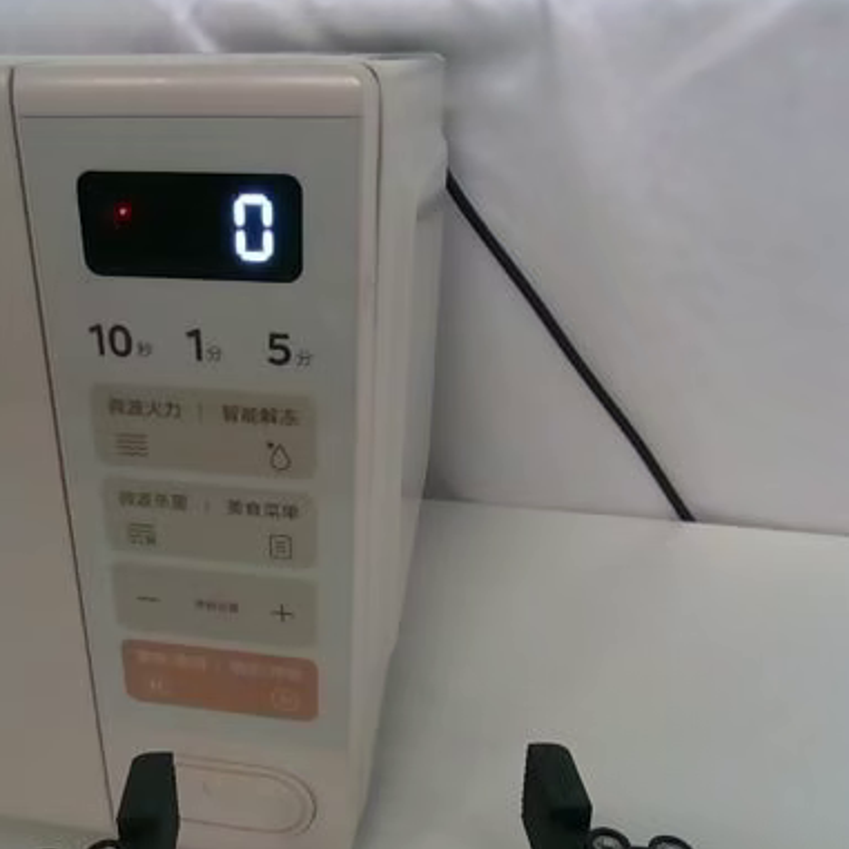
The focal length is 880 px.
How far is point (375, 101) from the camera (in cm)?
18.4
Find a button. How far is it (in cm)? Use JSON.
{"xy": [228, 796], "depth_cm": 27.9}
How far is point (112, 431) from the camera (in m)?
0.227
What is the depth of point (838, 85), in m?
0.404
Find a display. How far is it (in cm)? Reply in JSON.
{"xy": [154, 223], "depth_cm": 20.0}
